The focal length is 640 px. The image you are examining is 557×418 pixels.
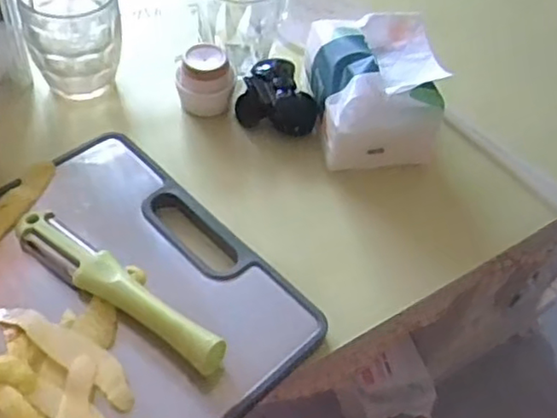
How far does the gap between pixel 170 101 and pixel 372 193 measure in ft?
0.653

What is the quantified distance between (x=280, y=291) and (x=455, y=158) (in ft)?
0.708

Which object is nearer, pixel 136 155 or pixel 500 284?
pixel 136 155

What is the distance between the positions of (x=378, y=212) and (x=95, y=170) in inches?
8.96

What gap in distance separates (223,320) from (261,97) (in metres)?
0.206

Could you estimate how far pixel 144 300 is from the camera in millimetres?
409

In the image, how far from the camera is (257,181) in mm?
530

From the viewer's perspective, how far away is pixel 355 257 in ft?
1.623

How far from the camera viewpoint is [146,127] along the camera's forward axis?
22.29 inches

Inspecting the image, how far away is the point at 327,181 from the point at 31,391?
27.3 centimetres

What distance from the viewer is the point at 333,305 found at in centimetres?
46.6

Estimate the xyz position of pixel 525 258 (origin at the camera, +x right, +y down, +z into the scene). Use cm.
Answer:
(21.7, 4.4, 56.0)

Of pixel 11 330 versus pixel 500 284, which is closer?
pixel 11 330

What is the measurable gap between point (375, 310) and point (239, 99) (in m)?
0.230

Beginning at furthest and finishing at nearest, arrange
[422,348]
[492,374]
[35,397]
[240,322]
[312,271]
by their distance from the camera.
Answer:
[492,374] > [422,348] > [312,271] > [240,322] > [35,397]

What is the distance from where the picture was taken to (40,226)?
44.8 cm

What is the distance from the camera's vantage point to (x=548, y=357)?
1.024m

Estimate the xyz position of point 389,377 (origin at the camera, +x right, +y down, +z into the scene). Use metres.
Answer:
(0.133, 0.203, 0.770)

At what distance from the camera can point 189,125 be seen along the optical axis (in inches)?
22.38

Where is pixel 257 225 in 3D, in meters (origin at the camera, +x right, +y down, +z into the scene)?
(-0.017, 0.013, 0.502)

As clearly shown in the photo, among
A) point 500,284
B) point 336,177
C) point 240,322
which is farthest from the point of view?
point 500,284

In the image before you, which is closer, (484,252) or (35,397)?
(35,397)

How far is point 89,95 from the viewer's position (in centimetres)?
57.6
